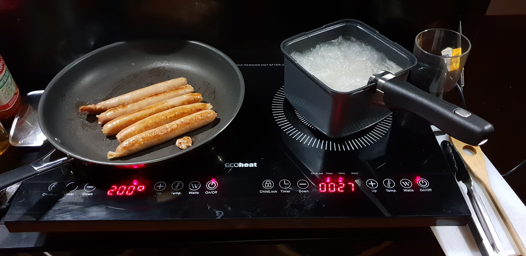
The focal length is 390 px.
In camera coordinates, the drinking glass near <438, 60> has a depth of 61.1 centimetres.
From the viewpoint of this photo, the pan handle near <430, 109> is 43.5 centimetres away.
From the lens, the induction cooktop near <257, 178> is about 50.5 centimetres away.
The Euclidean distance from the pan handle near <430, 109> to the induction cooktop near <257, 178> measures 22.3 centimetres.
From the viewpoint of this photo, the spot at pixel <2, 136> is 57.9 centimetres away.
